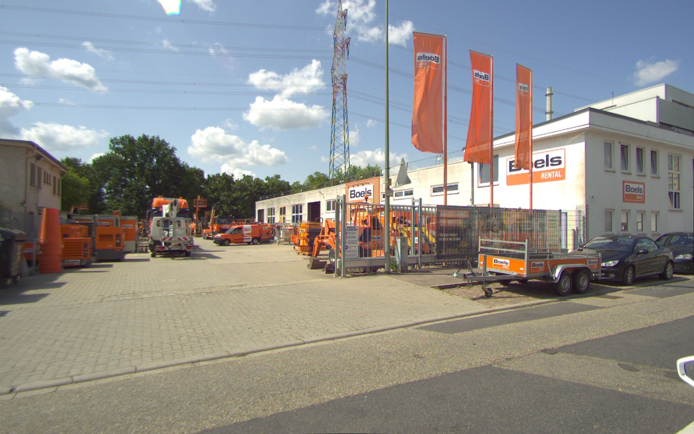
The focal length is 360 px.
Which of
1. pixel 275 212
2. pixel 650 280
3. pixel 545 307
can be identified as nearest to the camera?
pixel 545 307

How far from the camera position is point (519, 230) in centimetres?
1395

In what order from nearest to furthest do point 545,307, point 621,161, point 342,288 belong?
point 545,307
point 342,288
point 621,161

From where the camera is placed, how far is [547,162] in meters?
17.1

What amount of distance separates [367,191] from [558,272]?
2284cm

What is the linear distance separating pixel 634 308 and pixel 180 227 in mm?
22491

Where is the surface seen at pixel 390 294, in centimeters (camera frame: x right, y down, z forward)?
(95, 169, 839)

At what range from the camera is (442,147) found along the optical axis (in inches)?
501

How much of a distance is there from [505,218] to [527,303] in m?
6.36

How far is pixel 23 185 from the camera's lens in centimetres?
2260

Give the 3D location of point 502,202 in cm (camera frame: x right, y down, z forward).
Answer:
(822, -89, 1917)

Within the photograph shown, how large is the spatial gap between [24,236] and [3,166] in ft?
39.7

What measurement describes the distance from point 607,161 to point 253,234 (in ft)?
92.2

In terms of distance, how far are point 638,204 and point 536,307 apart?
15007 millimetres

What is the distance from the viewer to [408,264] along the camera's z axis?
448 inches

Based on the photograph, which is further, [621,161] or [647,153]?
[647,153]

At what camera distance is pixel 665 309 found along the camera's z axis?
709cm

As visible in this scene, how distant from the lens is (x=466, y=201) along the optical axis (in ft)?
71.0

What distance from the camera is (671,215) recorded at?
63.8 ft

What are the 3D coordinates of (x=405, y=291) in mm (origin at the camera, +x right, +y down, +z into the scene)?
(1354, 1684, 8678)

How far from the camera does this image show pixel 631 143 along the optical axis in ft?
58.0

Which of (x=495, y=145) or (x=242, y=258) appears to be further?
(x=242, y=258)
